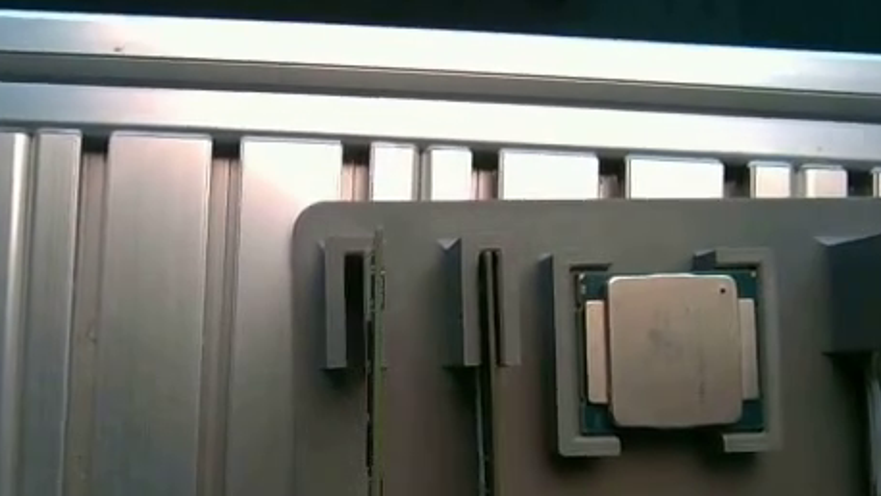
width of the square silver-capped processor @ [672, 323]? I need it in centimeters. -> ~3.7cm
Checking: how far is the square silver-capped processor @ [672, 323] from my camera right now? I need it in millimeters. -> ~211mm
